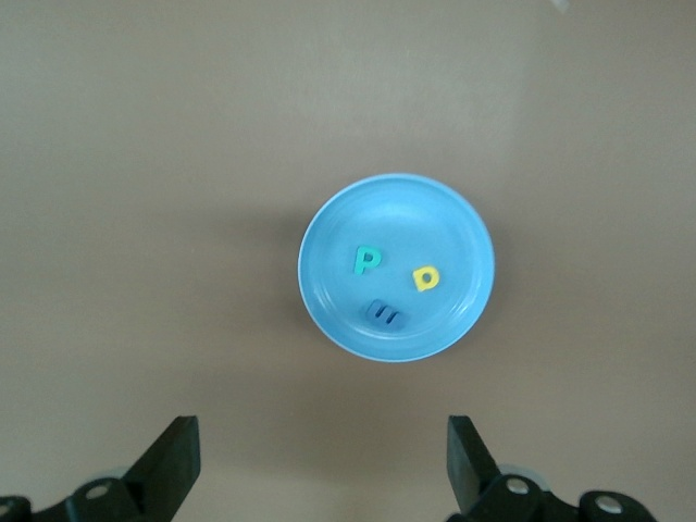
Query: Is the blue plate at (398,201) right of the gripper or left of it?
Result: Right
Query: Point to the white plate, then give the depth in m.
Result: No white plate in this image
